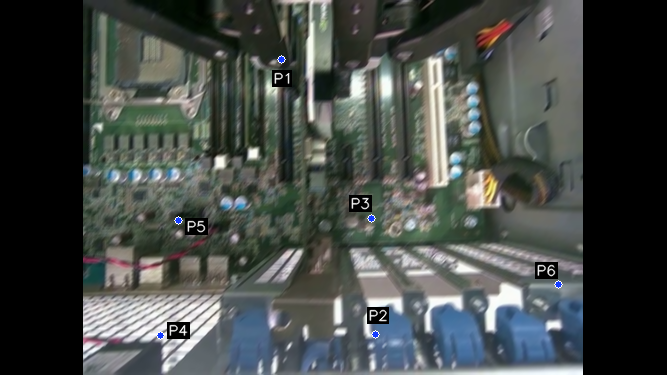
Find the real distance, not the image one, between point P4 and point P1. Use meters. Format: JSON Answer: {"estimate_m": 0.115}
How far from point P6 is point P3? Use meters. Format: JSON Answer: {"estimate_m": 0.121}
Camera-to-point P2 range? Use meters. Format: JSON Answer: {"estimate_m": 0.092}
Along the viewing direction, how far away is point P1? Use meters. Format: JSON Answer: {"estimate_m": 0.103}
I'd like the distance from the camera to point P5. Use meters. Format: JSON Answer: {"estimate_m": 0.211}
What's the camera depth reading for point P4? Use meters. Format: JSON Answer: {"estimate_m": 0.121}
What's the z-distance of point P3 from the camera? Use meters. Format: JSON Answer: {"estimate_m": 0.213}
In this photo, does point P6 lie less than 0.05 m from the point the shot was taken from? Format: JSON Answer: {"estimate": false}
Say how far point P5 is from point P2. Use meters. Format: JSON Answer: {"estimate_m": 0.170}
